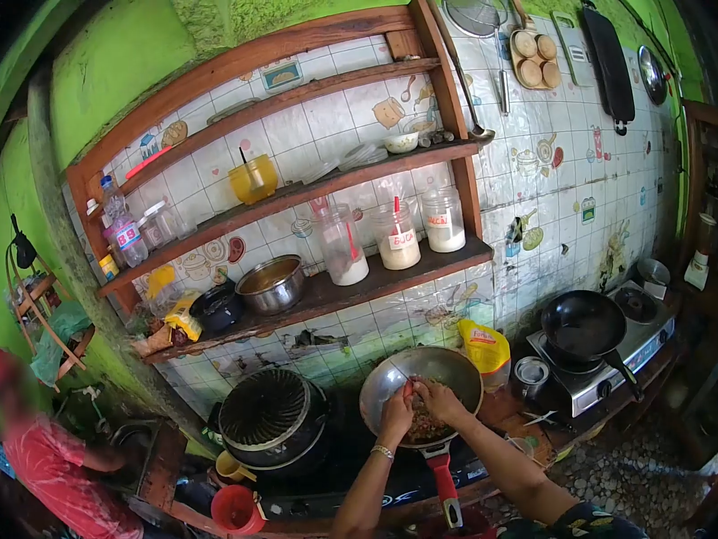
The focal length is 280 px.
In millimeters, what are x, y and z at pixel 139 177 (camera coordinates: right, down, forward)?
(-531, -226, 482)

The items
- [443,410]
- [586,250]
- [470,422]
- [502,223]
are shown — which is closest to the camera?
[470,422]

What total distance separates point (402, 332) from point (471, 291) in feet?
0.842

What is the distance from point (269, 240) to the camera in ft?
2.204

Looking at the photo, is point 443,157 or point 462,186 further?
point 462,186

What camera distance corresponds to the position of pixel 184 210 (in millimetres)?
597

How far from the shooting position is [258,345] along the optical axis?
2.636 ft

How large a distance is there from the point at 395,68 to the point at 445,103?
0.149 metres

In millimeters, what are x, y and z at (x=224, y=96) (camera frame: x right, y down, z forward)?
(-319, -411, 500)

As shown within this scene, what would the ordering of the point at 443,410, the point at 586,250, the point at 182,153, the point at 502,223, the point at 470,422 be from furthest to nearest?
1. the point at 586,250
2. the point at 502,223
3. the point at 182,153
4. the point at 443,410
5. the point at 470,422

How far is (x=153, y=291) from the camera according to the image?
54.8cm

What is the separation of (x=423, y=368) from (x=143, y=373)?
0.861 meters

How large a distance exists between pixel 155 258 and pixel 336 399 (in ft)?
1.844

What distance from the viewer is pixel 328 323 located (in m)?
0.797

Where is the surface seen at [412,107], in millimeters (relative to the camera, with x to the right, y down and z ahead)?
(125, -387, 567)

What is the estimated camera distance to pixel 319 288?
654 mm

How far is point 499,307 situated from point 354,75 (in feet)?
2.695

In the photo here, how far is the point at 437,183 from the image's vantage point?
0.654 metres

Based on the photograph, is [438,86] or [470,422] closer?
[470,422]

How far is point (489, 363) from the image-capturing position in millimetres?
777

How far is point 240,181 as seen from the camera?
1.702ft

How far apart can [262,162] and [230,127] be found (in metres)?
0.116

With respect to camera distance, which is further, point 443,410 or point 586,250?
point 586,250
